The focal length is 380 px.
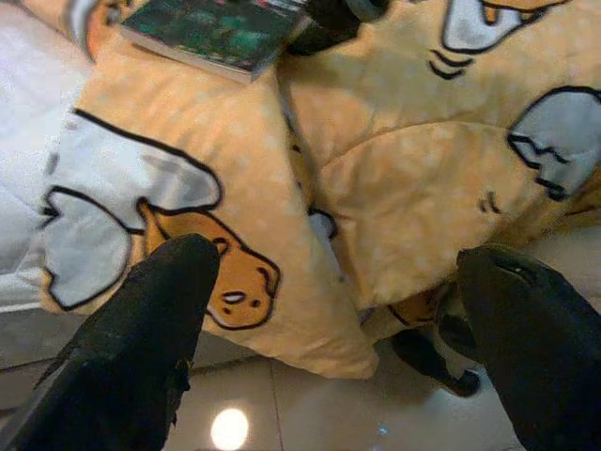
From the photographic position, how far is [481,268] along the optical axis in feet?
0.30

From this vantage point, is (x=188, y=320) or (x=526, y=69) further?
(x=526, y=69)

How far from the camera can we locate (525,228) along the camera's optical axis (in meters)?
0.43

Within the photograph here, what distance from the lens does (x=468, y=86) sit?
0.36 metres

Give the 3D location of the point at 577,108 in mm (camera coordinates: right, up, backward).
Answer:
(265, 116, -368)

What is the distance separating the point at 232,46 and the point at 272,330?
0.854 feet

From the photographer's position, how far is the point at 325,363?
396 millimetres

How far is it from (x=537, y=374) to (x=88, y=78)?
0.40 m

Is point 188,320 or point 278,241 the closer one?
point 188,320

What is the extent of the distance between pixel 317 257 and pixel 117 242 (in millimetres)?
179

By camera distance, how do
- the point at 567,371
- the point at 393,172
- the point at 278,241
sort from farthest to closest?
the point at 393,172, the point at 278,241, the point at 567,371

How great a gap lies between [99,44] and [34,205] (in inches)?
6.40

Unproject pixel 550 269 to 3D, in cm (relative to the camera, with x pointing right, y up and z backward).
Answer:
(5.1, -0.8, -7.9)

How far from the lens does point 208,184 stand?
1.008 feet

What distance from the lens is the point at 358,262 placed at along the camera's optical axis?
15.75 inches

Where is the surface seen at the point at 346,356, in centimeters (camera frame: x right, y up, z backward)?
(4.5, -13.2, -39.5)

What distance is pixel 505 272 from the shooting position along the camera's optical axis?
84 mm

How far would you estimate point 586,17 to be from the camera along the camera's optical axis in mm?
375

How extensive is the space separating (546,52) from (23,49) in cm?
53.9

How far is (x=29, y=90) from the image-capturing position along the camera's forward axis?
15.13 inches

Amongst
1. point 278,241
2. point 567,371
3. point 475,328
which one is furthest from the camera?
point 278,241

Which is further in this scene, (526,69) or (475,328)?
(526,69)
